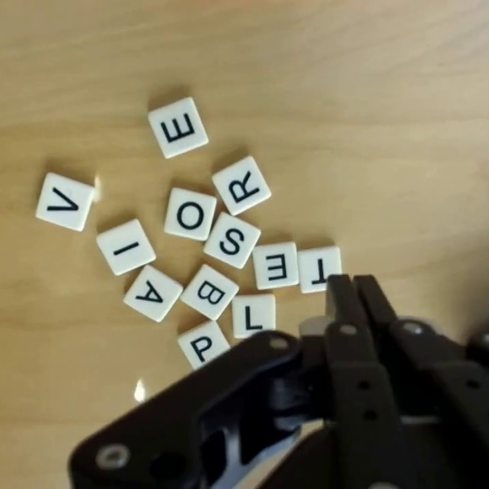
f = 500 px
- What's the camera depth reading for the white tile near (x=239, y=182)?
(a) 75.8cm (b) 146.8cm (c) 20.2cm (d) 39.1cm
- (c)
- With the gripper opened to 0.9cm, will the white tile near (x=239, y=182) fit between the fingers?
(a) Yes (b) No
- (b)
